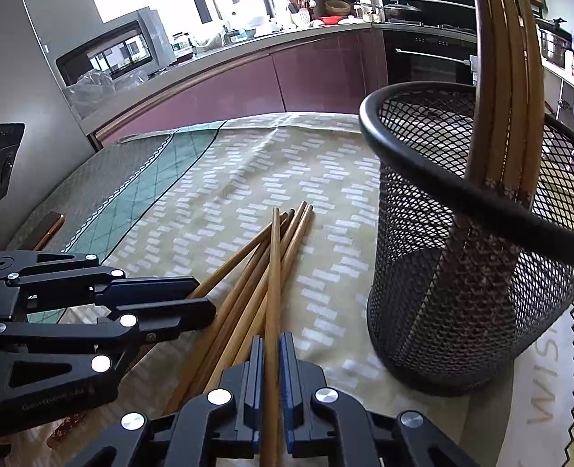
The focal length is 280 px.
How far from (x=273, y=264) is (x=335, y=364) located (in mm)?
63

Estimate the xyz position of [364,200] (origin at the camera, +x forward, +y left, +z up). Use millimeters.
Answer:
(188, -54, 24)

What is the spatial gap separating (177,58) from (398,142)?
1.187 meters

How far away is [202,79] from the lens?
70.6 centimetres

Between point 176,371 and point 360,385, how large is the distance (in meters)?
0.092

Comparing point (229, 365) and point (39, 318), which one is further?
point (39, 318)

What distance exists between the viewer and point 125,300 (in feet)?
0.413

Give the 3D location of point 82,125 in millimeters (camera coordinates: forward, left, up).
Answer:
(458, 439, 261)

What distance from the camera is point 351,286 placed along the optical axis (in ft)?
0.464

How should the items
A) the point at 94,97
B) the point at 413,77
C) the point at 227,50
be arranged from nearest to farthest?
the point at 94,97 < the point at 227,50 < the point at 413,77

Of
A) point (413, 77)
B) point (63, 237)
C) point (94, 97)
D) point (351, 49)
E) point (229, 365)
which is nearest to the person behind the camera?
point (229, 365)

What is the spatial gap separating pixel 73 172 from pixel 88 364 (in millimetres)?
505

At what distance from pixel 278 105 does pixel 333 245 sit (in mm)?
1034

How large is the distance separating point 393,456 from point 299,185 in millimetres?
190

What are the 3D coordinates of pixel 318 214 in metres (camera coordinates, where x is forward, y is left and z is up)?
(0.187, -0.021, 0.013)

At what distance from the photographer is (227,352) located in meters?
0.119

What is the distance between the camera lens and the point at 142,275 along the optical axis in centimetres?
17.9

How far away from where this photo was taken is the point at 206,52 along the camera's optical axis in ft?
3.446

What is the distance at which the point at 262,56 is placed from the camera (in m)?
0.884

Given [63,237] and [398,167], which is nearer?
[398,167]

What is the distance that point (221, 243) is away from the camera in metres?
0.185

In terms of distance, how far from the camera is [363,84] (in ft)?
5.861

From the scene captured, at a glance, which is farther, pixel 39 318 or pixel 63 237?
pixel 63 237
